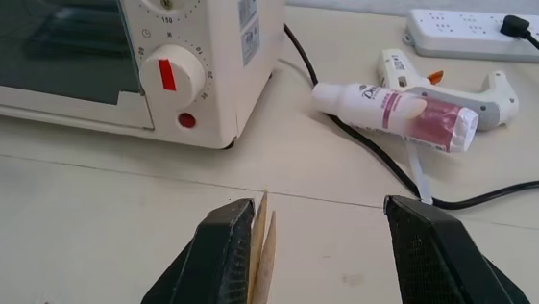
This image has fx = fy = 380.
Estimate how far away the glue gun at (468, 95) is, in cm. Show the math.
Real span ≈ 13.5 cm
Edges: (379, 77), (517, 106)
Span in pixels = sqrt((517 - 379)^2 + (106 - 77)^2) = 141 px
Distance from the camera = focal length * real span / span in pixels = 380 * 13.5 / 141 = 36.4 cm
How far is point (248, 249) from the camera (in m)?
0.091
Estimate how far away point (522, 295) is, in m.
0.063
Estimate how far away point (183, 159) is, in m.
0.316
